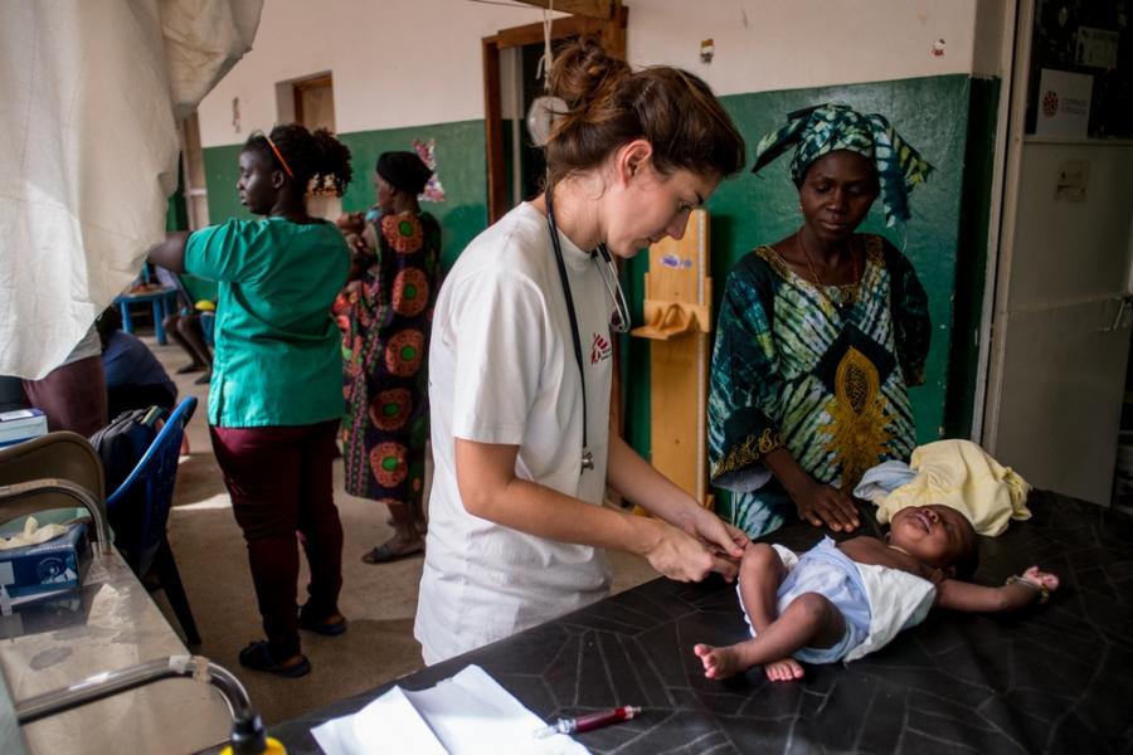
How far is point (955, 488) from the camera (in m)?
1.84
